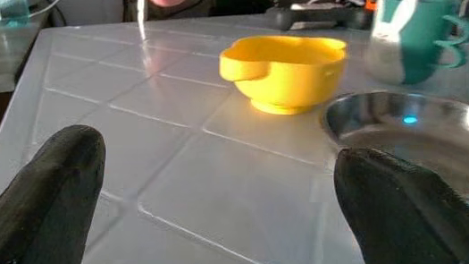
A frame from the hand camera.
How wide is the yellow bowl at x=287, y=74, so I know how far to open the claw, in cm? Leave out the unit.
10.5
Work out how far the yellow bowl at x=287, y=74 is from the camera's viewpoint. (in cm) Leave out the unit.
30.3
